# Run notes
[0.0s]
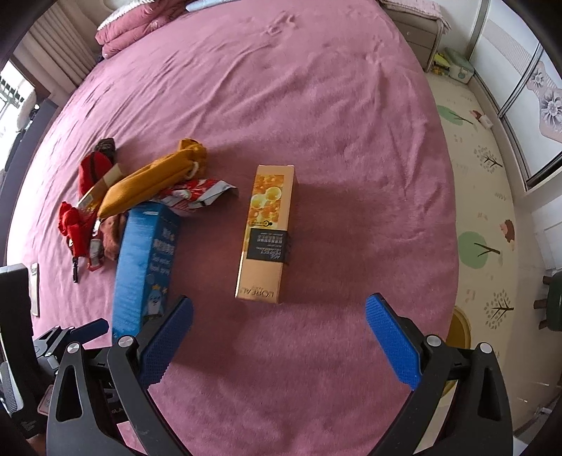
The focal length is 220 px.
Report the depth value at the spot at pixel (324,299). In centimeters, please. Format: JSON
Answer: {"estimate_cm": 19.4}
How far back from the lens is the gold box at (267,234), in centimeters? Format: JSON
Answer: {"estimate_cm": 17.7}
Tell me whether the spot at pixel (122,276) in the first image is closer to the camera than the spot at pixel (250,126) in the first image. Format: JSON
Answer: {"estimate": true}
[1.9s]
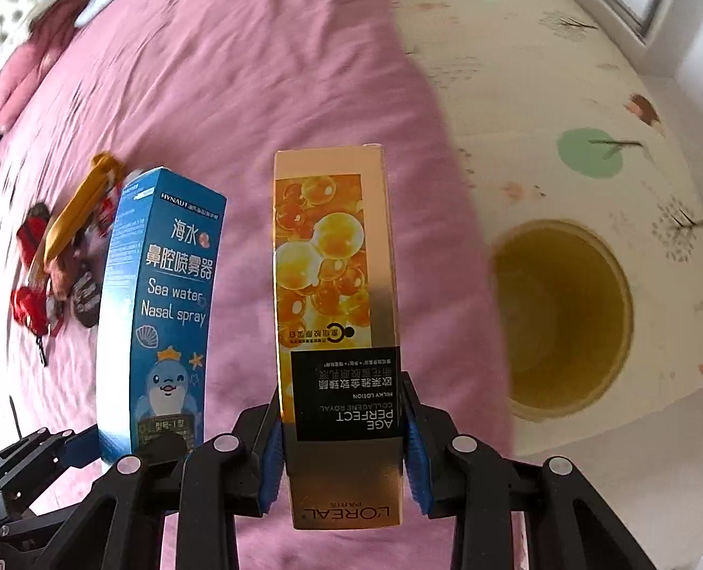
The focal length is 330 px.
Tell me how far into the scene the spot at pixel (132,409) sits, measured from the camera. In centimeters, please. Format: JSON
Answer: {"estimate_cm": 12.6}
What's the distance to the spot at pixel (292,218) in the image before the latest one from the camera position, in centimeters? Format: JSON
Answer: {"estimate_cm": 20.1}
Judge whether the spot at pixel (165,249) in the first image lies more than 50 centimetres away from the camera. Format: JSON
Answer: {"estimate": false}
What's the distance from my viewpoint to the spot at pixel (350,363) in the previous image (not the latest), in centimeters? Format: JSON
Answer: {"estimate_cm": 17.3}
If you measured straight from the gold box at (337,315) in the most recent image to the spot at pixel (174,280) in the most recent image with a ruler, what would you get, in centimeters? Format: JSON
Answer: {"estimate_cm": 10.1}
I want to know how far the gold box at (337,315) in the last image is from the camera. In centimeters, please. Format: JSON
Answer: {"estimate_cm": 10.3}
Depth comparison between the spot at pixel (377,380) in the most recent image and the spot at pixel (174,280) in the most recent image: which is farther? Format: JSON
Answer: {"estimate": "spot at pixel (174,280) in the most recent image"}
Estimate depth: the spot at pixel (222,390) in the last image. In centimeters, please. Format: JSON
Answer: {"estimate_cm": 22.9}
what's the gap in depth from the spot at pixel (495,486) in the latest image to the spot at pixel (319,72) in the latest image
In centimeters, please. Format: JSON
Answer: {"estimate_cm": 19.7}
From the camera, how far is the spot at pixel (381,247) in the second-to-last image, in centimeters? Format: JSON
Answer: {"estimate_cm": 19.8}
